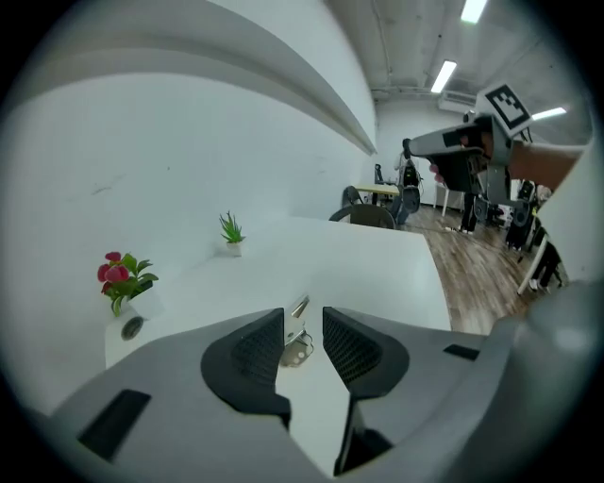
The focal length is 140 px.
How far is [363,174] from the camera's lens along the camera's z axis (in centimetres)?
261.2

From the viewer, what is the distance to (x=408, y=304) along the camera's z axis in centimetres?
22.0

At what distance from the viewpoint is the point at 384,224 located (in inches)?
44.41

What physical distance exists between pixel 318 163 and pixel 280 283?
3.034ft

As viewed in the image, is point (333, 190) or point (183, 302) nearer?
point (183, 302)

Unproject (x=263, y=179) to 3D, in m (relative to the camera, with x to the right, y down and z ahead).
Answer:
(-0.161, -0.255, 0.561)

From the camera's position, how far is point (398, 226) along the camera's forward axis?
2.433m

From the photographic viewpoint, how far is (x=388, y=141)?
348.6 centimetres

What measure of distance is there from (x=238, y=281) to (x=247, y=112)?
58.6 cm

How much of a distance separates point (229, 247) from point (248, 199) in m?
0.213

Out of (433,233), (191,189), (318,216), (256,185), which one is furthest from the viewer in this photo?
(433,233)

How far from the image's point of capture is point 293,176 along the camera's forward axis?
2.381 feet

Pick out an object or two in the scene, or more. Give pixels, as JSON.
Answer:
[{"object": "bracket", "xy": [295, 344]}]

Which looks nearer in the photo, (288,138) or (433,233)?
(288,138)

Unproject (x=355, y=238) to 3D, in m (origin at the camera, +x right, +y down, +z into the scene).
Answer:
(0.179, -0.008, 0.467)

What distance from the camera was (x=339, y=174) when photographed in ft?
4.477

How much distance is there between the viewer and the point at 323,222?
24.66 inches

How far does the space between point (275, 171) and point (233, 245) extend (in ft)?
1.315
